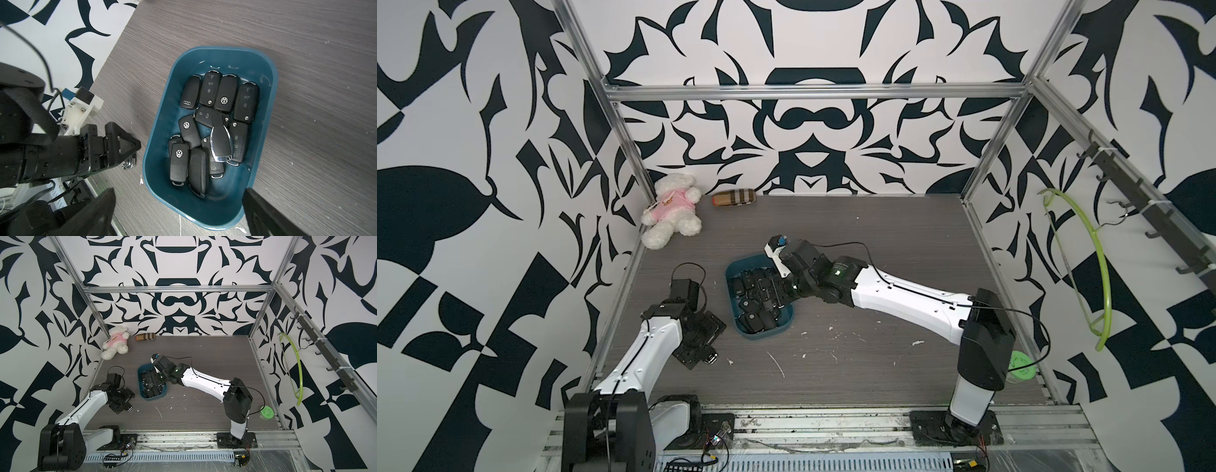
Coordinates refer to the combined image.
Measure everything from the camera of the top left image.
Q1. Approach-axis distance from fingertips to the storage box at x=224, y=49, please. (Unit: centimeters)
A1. 17.5 centimeters

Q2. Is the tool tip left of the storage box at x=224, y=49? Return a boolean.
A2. true

